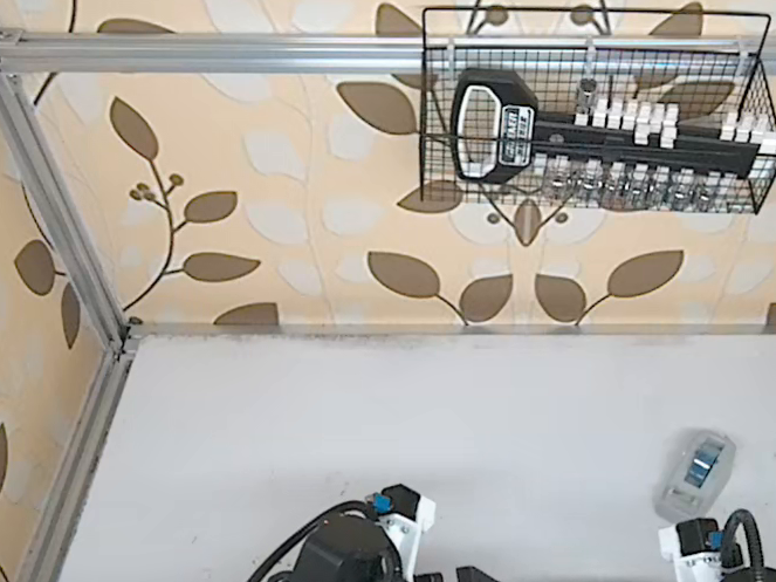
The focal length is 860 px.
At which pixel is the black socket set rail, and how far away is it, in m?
(605, 145), 0.855 m
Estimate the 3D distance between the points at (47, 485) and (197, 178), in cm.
44.3
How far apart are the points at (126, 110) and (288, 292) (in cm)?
31.2
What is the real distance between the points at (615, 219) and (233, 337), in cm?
55.5
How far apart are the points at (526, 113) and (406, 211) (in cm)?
30.9
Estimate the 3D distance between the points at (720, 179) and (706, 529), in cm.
36.4
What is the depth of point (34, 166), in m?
1.034
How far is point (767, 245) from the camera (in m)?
1.146
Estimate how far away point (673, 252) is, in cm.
116.3
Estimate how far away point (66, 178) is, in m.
1.078
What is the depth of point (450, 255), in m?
1.166
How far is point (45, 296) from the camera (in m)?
1.106
